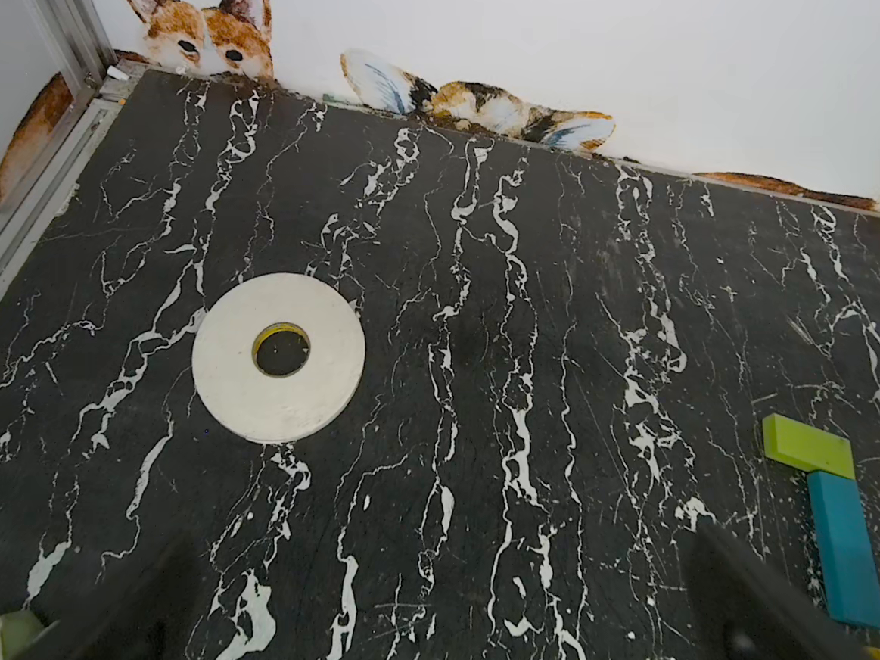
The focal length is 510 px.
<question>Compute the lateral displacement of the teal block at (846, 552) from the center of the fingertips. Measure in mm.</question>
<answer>Right 274 millimetres</answer>
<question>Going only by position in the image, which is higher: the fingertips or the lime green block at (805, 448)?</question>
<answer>The lime green block at (805, 448)</answer>
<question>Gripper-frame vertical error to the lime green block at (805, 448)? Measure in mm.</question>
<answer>Down 201 millimetres</answer>
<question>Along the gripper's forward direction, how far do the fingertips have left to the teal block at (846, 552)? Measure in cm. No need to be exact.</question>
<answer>16 centimetres</answer>
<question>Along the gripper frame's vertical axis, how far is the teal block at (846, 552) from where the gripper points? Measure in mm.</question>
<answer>Down 231 millimetres</answer>
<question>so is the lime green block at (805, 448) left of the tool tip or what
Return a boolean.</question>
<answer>False</answer>
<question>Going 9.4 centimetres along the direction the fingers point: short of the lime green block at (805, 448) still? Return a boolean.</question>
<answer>True</answer>
